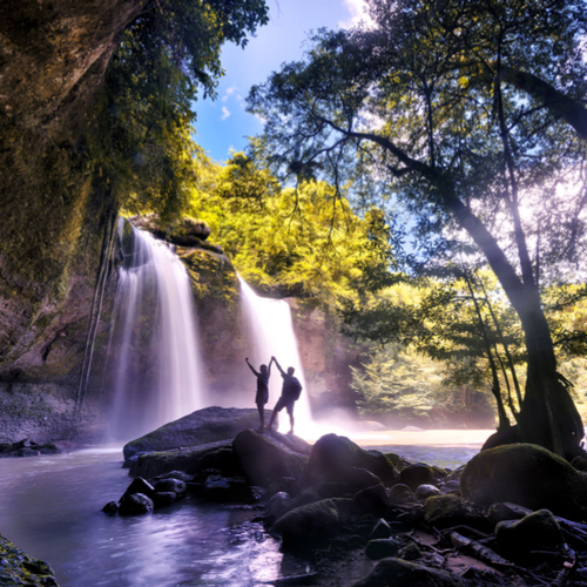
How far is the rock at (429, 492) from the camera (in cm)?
526.8
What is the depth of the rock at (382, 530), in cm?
377.4
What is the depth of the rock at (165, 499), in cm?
534.4
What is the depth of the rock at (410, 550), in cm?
312.7
